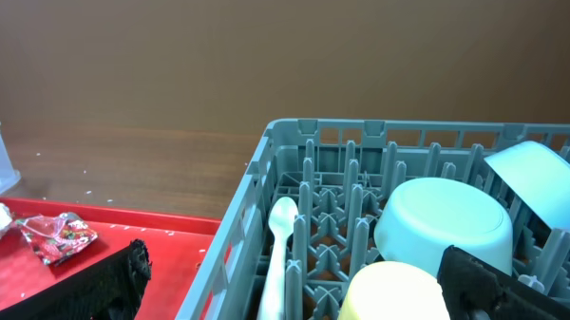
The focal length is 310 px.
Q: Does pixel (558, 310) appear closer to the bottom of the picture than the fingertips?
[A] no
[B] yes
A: B
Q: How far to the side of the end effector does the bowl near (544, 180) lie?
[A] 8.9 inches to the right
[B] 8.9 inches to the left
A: A
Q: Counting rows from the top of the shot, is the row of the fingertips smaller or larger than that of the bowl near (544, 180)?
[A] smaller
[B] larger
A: B
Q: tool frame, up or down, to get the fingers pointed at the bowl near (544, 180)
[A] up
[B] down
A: B
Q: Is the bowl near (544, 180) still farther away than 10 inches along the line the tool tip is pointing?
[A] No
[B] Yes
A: A
